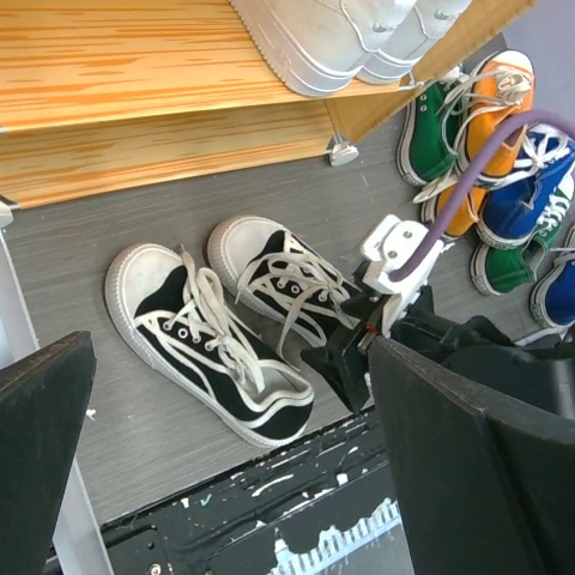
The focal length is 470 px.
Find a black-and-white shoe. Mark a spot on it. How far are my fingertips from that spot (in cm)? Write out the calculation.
Where the fingertips would meet: pixel (230, 342), depth ≈ 14.9 cm
Black-and-white shoe: pixel (169, 312), depth ≈ 43.7 cm
Forward = object depth − fingertip depth = 43.7 − 14.9 = 28.8 cm
Right of the fingertips ≈ -6.1 cm
Down from the fingertips ≈ 0.4 cm
Distance = √(forward² + right² + down²) = √(28.8² + (-6.1)² + 0.4²) = 29.4 cm
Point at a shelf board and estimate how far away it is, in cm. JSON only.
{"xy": [30, 65], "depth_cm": 32.4}
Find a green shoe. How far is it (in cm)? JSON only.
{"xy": [498, 270], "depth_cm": 61.1}
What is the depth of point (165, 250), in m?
0.45
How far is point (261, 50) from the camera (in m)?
0.39
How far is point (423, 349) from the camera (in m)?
0.33
